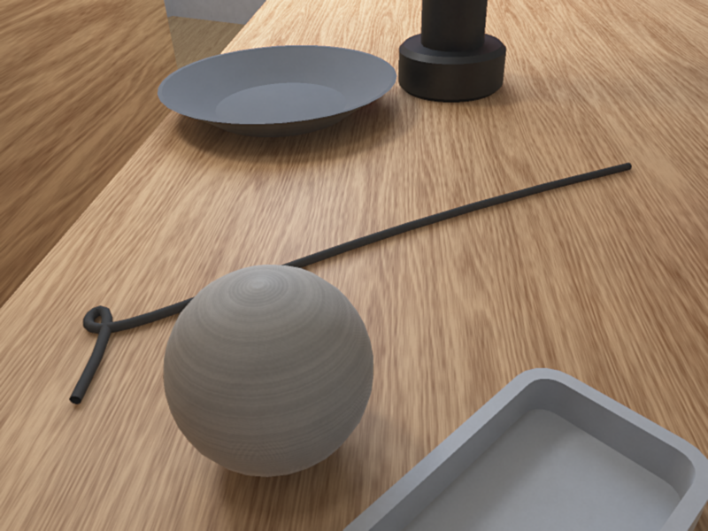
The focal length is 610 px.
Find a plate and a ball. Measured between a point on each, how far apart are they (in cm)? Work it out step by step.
Plate: at (277, 88), depth ≈ 50.7 cm
Ball: at (268, 370), depth ≈ 16.6 cm
Difference in the image plane ≈ 17.9 cm
Depth difference = 50.7 - 16.6 = 34.1 cm
Total distance = √(difference in the image plane² + depth difference²) = √(17.9² + 34.1²) = 38.5 cm
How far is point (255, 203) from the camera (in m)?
0.357
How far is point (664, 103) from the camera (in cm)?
46.2
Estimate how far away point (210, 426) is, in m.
0.171
